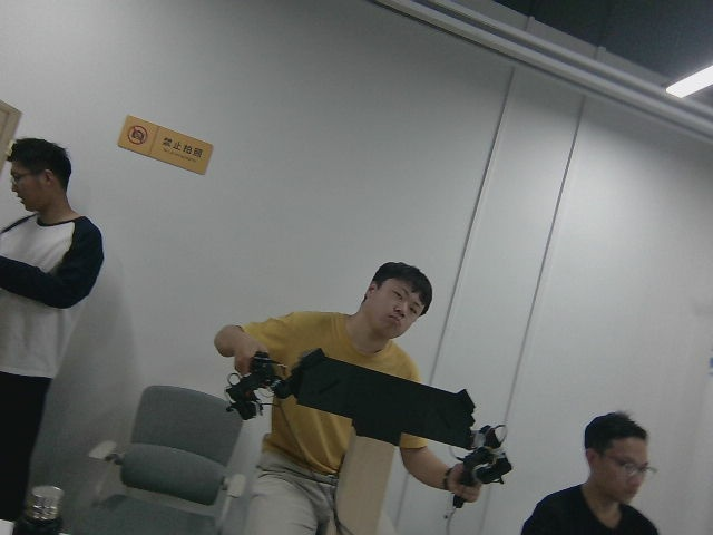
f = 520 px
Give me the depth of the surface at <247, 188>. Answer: 8.0 ft
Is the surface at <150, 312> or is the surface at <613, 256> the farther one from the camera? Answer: the surface at <613, 256>
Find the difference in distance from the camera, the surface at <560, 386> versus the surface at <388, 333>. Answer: 3.9 ft
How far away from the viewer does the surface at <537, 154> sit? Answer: 9.2 ft
